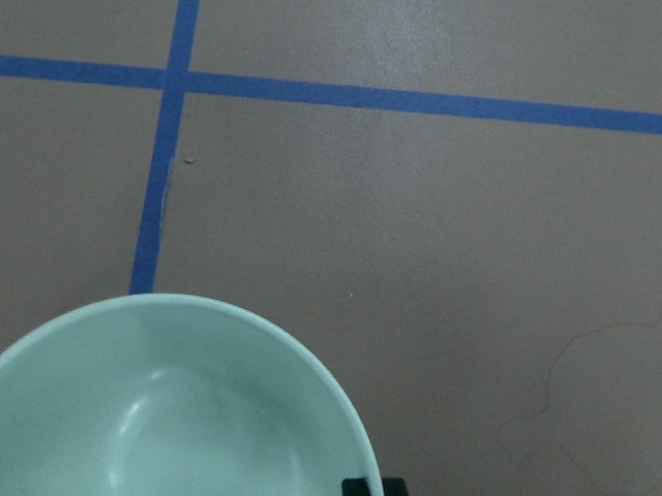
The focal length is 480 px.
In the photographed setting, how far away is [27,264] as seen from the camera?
0.735 ft

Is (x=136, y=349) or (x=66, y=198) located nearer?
(x=136, y=349)

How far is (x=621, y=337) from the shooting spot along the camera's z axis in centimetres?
21.8

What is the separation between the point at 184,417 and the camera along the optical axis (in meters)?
0.193

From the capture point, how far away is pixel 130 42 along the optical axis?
0.801 ft

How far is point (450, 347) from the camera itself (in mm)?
217

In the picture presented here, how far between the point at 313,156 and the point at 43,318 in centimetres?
14.7

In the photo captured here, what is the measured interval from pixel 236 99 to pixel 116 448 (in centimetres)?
16.6

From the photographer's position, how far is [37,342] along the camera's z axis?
0.159m

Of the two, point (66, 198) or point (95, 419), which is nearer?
point (95, 419)

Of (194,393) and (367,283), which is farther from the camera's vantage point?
(367,283)

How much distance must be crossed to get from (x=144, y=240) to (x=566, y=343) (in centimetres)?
20.2

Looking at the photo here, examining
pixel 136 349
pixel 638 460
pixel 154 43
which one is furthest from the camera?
pixel 154 43

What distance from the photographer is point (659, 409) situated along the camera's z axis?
21.2 centimetres

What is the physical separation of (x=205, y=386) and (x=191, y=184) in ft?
0.315

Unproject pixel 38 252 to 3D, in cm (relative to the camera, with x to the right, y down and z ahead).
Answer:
(-13.8, 0.3, 22.5)

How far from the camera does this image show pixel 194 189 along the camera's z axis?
230 millimetres

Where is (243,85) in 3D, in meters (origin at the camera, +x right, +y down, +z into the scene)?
(-0.044, -0.081, 0.240)

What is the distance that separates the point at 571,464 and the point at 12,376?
0.224 metres

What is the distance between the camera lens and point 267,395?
190 mm

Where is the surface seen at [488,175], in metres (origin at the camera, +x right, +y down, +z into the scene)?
(0.077, -0.035, 0.232)

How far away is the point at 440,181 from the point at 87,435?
0.609ft

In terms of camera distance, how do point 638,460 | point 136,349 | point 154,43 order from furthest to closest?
1. point 154,43
2. point 638,460
3. point 136,349
